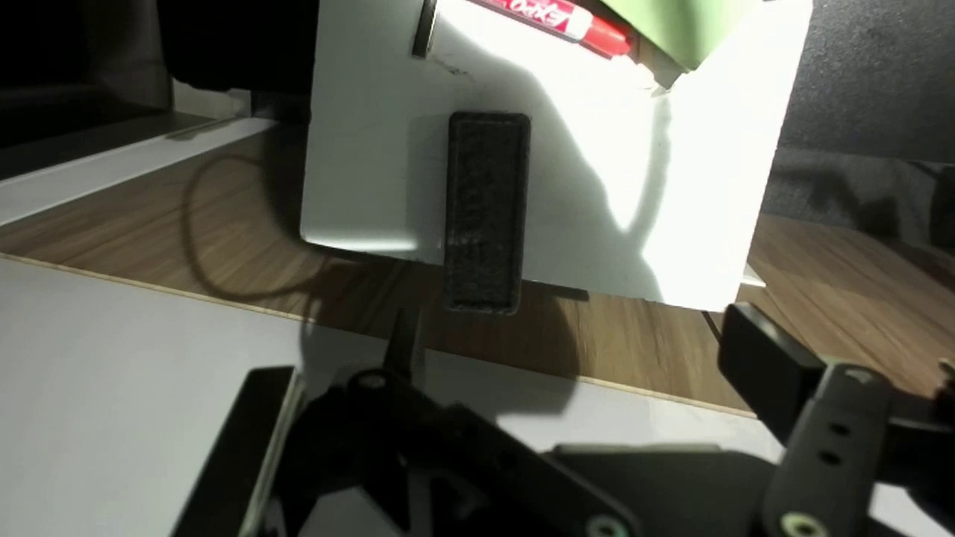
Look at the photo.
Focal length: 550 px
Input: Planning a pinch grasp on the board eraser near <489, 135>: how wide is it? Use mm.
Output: 51 mm
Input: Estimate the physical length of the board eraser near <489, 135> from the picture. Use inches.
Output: 5.0 in
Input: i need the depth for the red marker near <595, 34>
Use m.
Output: 0.334 m
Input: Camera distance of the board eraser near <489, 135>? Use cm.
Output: 34.8 cm
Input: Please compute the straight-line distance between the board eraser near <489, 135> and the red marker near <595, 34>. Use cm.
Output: 8.8 cm
